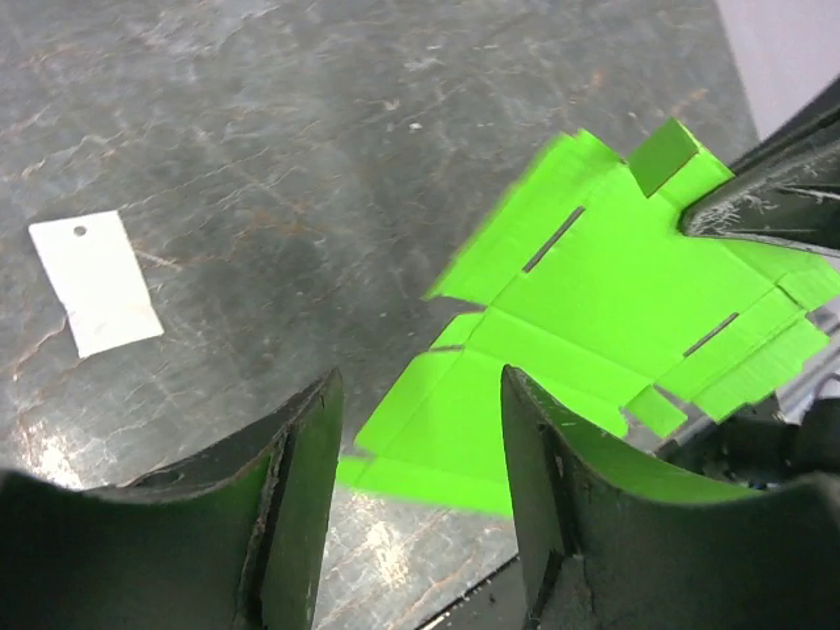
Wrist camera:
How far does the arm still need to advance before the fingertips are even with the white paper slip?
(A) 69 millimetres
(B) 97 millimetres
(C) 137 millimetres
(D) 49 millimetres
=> (C)
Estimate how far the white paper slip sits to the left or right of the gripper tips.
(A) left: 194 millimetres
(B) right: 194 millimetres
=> (A)
